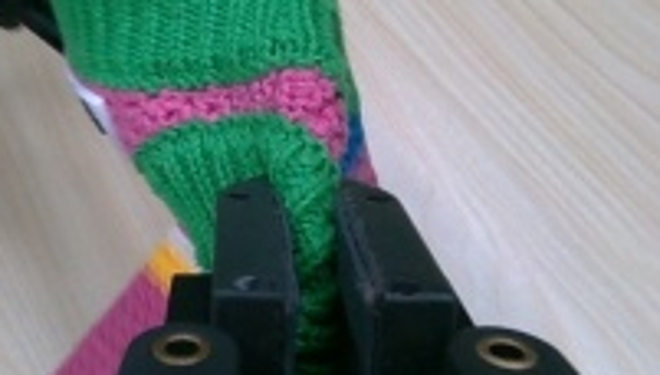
farther object (the sweater at [192, 18] | the surface at [395, 347]) = the sweater at [192, 18]
farther object (the surface at [47, 136] | the surface at [254, 291]) = the surface at [47, 136]
farther object (the surface at [195, 169] | the surface at [602, 139]) = the surface at [602, 139]
the surface at [323, 245] depth from viewpoint = 3.7 in
the surface at [395, 245] distance from viewpoint = 3.3 in
straight-line distance the surface at [195, 169] to the sweater at [192, 18] = 1.0 in
